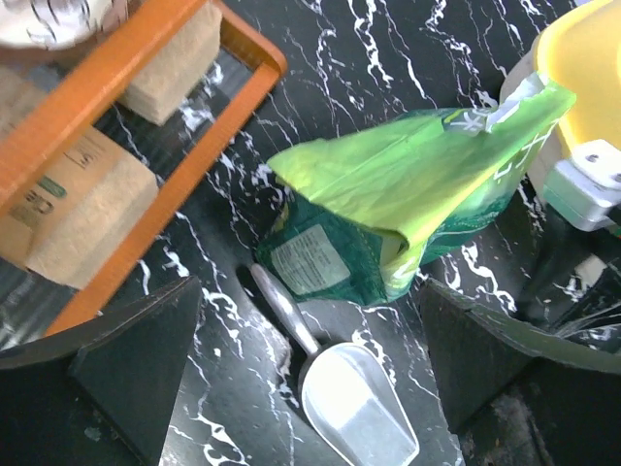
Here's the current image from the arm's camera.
Measure the straight-line distance from point 343,83 to point 258,158. Give it in inches. 5.3 inches
Tell me how far it is between point 457,261 and point 596,49. Give it in inches. 9.8 inches
At what distance from the camera does point 515,340 appear (inches)? 3.5 inches
What's the camera depth reading for point 457,261 (inches)? 17.1 inches
What is the true 3D distance from point 566,31 to point 515,340 (inches)? 18.1 inches
From where this photo was taken, how far away is point 566,31 (inches)? 15.9 inches
So how far away from us is point 258,158 in this picture (inches)? 14.8 inches
Please report the distance between the lens and point 596,49. Give it in inches. 14.4 inches
